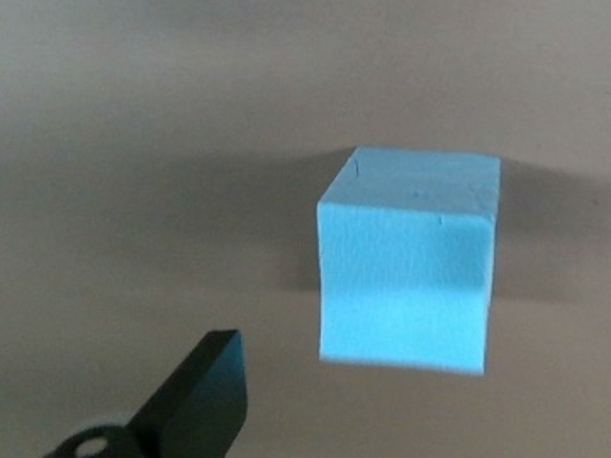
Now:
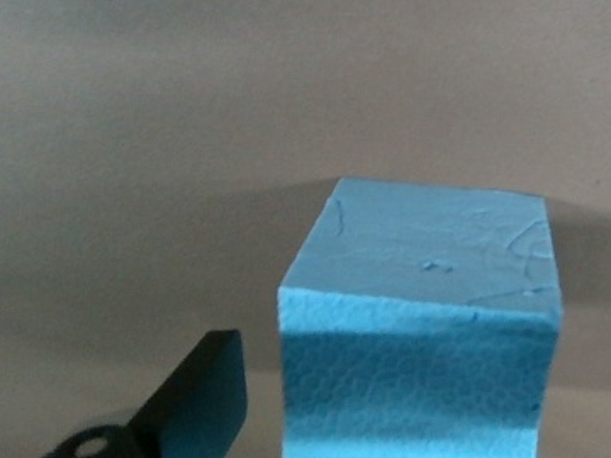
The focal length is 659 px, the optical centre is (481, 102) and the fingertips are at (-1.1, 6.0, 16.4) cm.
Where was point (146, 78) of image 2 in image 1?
[217, 77]
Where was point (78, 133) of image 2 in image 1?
[169, 115]
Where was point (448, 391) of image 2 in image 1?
[425, 268]
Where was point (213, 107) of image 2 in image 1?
[265, 96]
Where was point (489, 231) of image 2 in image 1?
[456, 176]
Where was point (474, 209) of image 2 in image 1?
[448, 163]
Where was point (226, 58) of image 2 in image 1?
[275, 62]
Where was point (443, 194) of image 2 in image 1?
[428, 155]
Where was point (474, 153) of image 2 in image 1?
[452, 127]
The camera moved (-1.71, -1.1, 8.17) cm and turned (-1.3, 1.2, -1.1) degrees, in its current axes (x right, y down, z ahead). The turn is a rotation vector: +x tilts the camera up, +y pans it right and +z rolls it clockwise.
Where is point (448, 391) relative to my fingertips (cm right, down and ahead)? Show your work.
Match in image 1: (425, 268)
Lens distortion: small
Without the rotation = (425, 268) rotated by (1.3, -1.2, 1.1) degrees = (408, 251)
Parallax in y = 251 - 391 = -140 px
Pixels from centre = 251 - 102 = 149 px
Depth = (focal length · move down - pixels from centre · move ahead) / parallax = (659 · (-1.1) - 149 · 8.17) / (-140) = (-724.9 - 1217.33) / (-140) = -1942.23 / (-140) = 13.9 cm
Right of the camera = (x - centre x) · depth / focal length = (448 - 481) · 13.9 / 659 = -0.7 cm
Down from the camera = (y - centre y) · depth / focal length = (391 - 102) · 13.9 / 659 = 6.1 cm
From the fingertips = (right, down, depth) - fingertips = (-0.7, 6.1, 13.9) - (-1.1, 6.0, 16.4) = (0.4, 0.1, -2.5) cm
Between the fingers? yes
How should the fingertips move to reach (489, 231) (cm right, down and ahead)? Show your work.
Match in image 1: (456, 176)
Lens distortion: small
Without the rotation = (456, 176) rotated by (1.3, -1.2, 1.1) degrees = (441, 160)
Parallax in y = 160 - 231 = -71 px
Pixels from centre = 160 - 102 = 58 px
Depth = (focal length · move down - pixels from centre · move ahead) / parallax = (659 · (-1.1) - 58 · 8.17) / (-71) = (-724.9 - 473.86) / (-71) = -1198.76 / (-71) = 16.9 cm
Right of the camera = (x - centre x) · depth / focal length = (489 - 481) · 16.9 / 659 = 0.2 cm
Down from the camera = (y - centre y) · depth / focal length = (231 - 102) · 16.9 / 659 = 3.3 cm
From the fingertips = (right, down, depth) - fingertips = (0.2, 3.3, 16.9) - (-1.1, 6.0, 16.4) = (1.3, -2.7, 0.5) cm
Between the fingers? no
